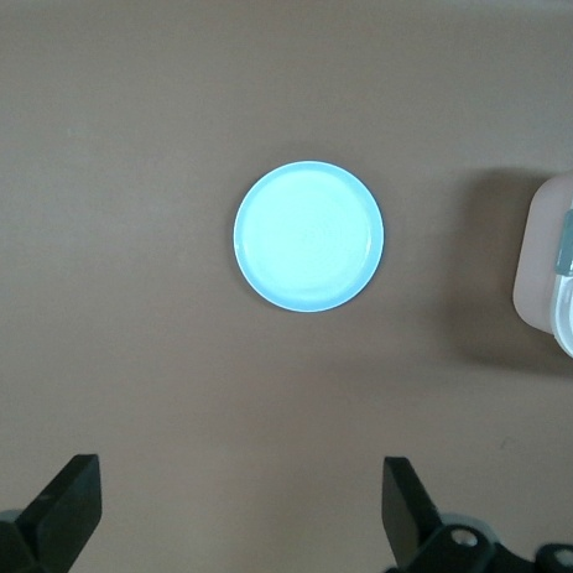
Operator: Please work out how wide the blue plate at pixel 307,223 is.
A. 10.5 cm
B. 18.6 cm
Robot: B
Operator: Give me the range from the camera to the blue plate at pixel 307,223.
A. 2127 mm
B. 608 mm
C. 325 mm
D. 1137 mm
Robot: B
